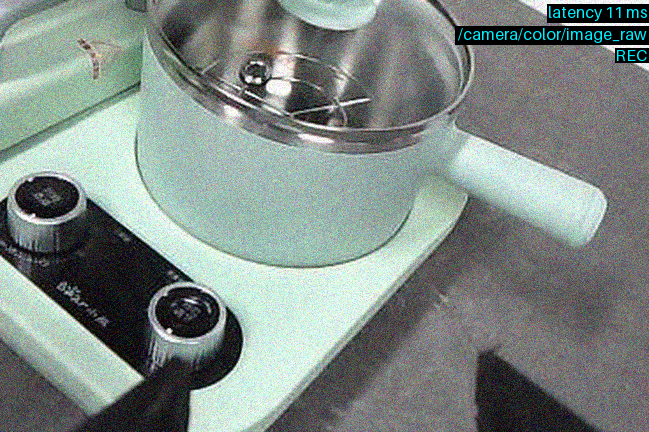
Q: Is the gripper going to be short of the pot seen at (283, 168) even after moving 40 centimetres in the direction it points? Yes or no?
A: no
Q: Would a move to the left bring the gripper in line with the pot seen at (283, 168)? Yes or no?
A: yes
